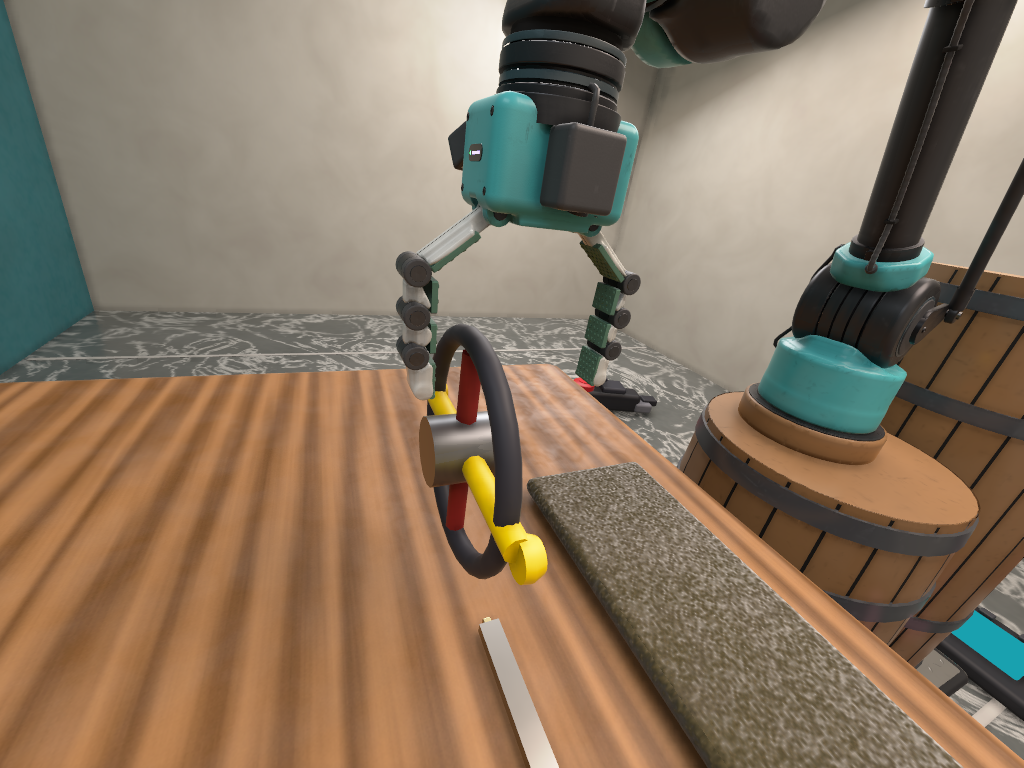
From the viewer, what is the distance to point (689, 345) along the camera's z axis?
313.5 centimetres

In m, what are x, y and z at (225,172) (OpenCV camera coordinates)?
(-1.754, -1.295, 2.525)

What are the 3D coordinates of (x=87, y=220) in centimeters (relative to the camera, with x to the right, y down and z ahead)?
(-244.9, -94.3, 238.0)

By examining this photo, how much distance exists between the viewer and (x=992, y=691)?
1.090 metres

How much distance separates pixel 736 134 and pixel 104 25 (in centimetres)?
359.3

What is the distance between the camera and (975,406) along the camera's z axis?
2.209 feet

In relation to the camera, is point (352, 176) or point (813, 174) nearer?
point (813, 174)

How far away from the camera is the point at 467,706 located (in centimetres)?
29.0

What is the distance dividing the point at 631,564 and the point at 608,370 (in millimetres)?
2564

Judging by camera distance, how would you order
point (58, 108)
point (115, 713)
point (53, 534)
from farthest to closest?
point (58, 108) > point (53, 534) > point (115, 713)

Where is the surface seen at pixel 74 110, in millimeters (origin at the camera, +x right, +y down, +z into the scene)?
(-2309, -1443, 2177)

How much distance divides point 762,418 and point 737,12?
1.889 feet

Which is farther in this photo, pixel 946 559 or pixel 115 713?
pixel 946 559

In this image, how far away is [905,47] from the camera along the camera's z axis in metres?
1.917

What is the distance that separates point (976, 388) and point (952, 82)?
0.506 meters

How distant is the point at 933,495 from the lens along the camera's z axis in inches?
22.00

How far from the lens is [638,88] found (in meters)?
3.283

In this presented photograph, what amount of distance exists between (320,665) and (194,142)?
10.386ft

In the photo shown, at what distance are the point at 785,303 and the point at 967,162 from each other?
0.903 m

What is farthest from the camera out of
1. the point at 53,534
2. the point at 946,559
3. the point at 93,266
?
the point at 93,266

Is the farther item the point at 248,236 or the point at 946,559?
the point at 248,236

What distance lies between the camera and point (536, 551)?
0.739ft

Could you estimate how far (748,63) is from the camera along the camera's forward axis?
2604 mm
